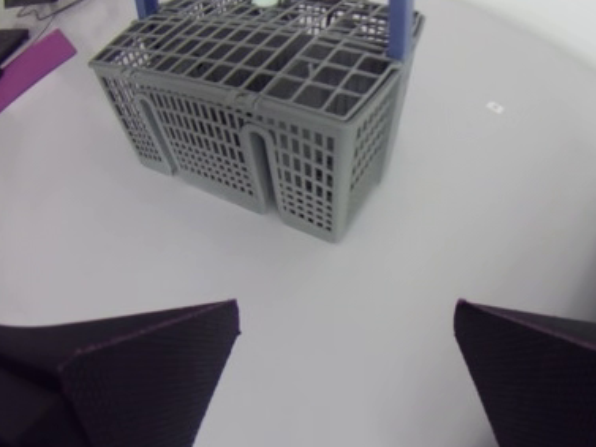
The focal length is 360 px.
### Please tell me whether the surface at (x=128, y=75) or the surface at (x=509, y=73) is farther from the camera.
The surface at (x=509, y=73).

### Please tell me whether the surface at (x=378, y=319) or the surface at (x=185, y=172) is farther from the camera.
The surface at (x=185, y=172).

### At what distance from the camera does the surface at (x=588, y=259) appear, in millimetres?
231 millimetres.

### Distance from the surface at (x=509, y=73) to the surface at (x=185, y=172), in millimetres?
404 millimetres.

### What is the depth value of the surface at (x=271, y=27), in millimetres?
214 millimetres.

